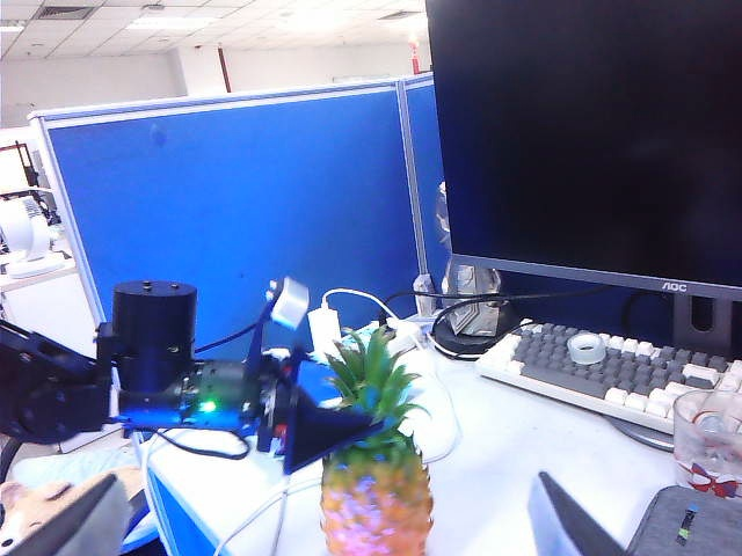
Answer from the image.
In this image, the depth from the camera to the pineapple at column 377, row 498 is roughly 18 inches.
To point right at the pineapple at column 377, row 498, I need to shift 0 inches to the right and 12 inches down.
